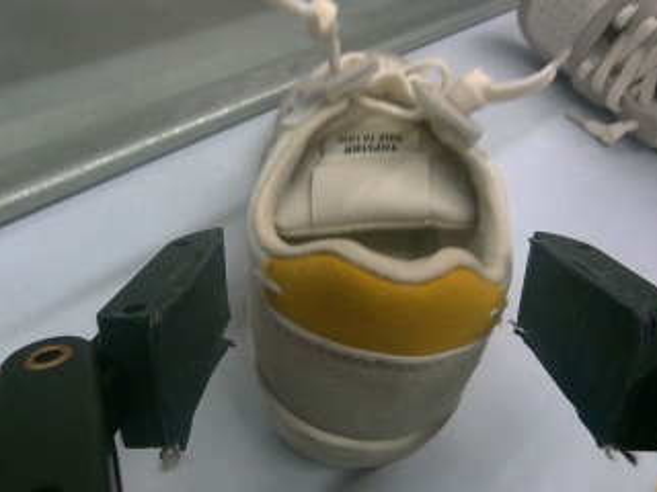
distance camera point 40,269
(in mm) Tell me briefly.
About 151 mm from the camera.
distance camera point 290,308
(in mm) Tell me briefly.
That's 80 mm.
Where along the depth axis is point 397,138, counting from the camera? (in mm) Tell me briefly.
Around 99 mm.
Can you tell how far point 649,411 is from the camera? (in mm) Tell me briefly.
I'd say 69 mm.
From this vantage point, how far off is point 79,189? (in mm) Tell me briefly.
About 173 mm.
Looking at this photo, what's the depth of point 588,449? (in mm) Tell me briefly.
Roughly 134 mm.
How far is point 204,337 from me, looking through this camera? (in mm) Tell me briefly.
I'd say 84 mm.
